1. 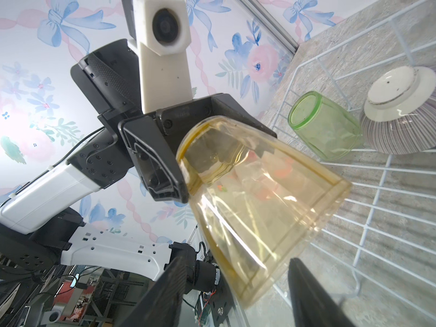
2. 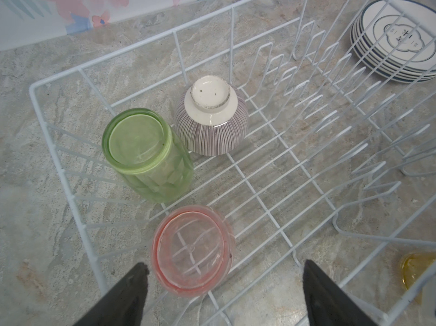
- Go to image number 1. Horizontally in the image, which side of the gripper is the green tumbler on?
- right
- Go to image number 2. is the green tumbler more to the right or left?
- left
